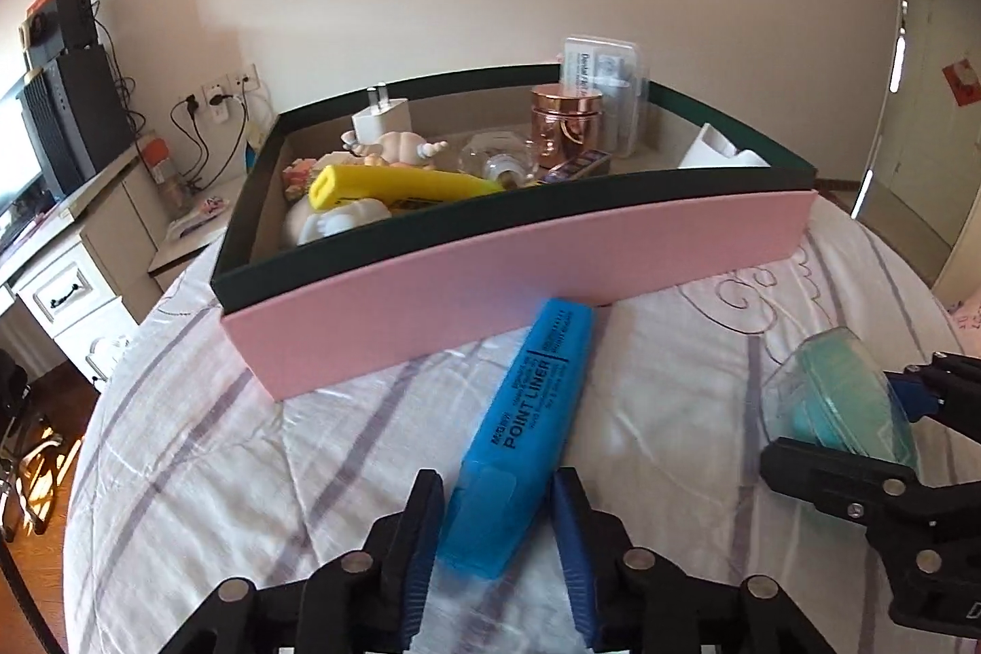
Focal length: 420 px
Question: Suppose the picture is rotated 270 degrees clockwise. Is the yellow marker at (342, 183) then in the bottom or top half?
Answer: bottom

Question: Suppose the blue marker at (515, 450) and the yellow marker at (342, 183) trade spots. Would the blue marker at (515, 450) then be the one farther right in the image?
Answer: no

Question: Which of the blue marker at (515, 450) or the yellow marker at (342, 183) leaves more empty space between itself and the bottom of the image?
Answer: the yellow marker

